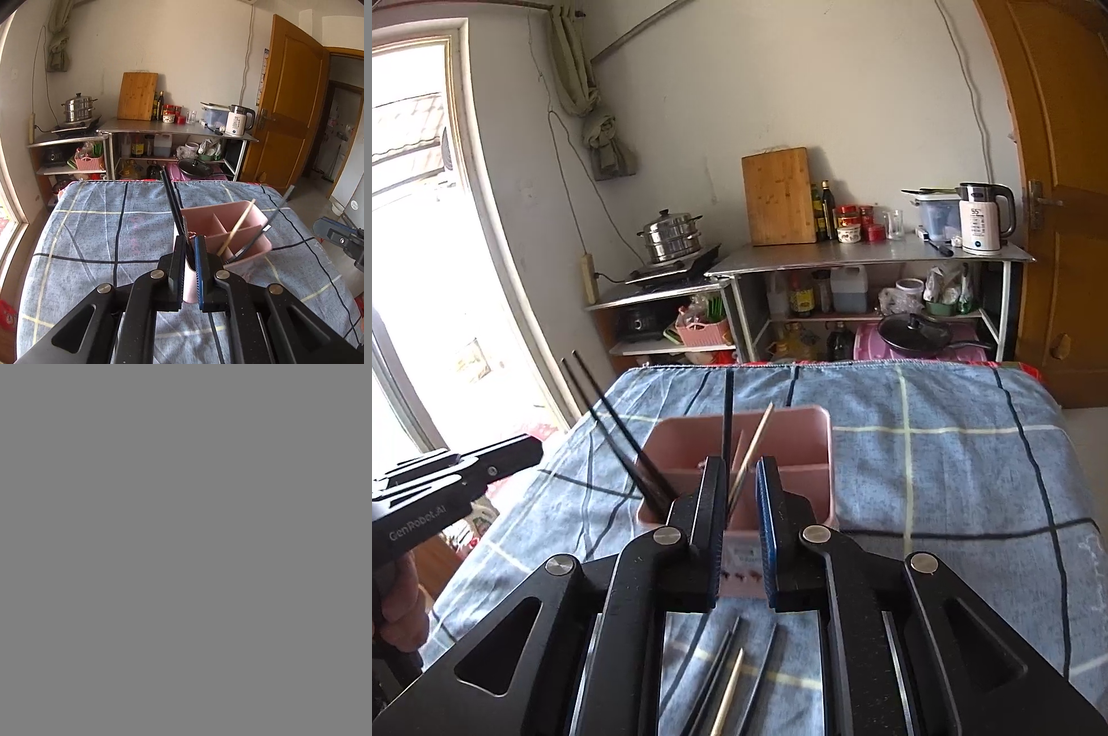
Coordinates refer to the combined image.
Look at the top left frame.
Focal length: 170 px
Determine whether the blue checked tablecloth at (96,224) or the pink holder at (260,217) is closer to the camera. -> Closer: the pink holder
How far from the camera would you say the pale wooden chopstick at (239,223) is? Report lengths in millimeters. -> 243 millimeters, roughly.
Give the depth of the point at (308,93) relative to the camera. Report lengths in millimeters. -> I'd say 1153 millimeters.
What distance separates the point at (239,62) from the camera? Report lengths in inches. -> 51.3 inches.
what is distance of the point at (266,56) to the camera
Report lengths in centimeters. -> About 124.4 centimeters from the camera.
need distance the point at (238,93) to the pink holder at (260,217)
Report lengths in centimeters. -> roughly 158.0 centimeters
